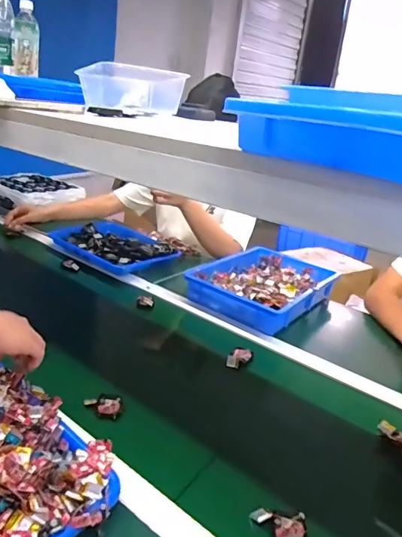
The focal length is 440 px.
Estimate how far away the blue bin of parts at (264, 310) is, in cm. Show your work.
Edge pixels: (187, 270), (308, 312)
True size ~ 31.9 cm
Size in the image = sqrt((308 - 187)**2 + (312 - 270)**2) = 128 px
Depth = focal length * true size / size in the image = 440 * 31.9 / 128 = 109.7 cm
